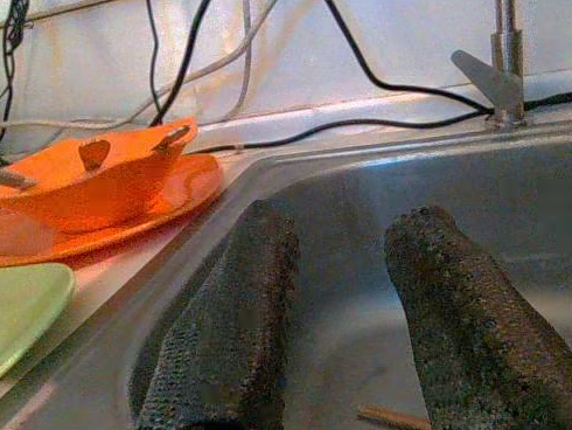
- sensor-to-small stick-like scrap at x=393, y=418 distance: 37.3 centimeters
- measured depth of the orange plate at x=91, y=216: 37.1 centimeters
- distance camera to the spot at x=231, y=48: 51.2 centimeters
